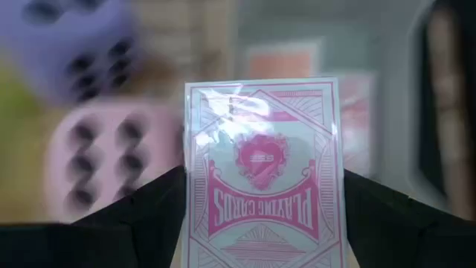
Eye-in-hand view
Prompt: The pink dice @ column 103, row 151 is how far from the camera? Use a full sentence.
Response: Measured from the camera, the pink dice @ column 103, row 151 is 14.7 cm away.

